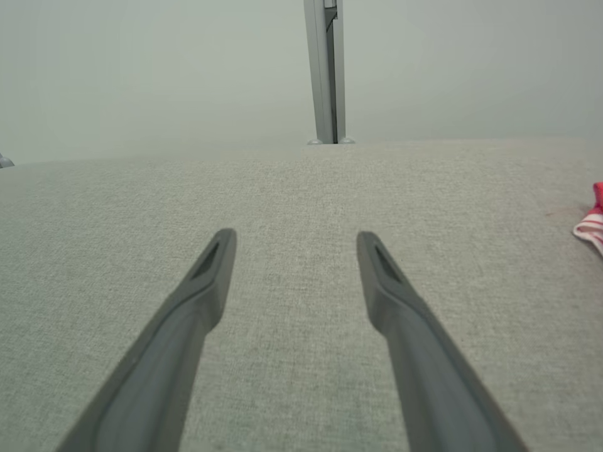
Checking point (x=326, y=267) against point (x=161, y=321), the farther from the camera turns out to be point (x=326, y=267).
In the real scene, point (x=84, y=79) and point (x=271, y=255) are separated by 757mm, point to point.
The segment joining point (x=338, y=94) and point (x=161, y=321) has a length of 626mm.
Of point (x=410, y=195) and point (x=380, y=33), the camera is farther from point (x=380, y=33).
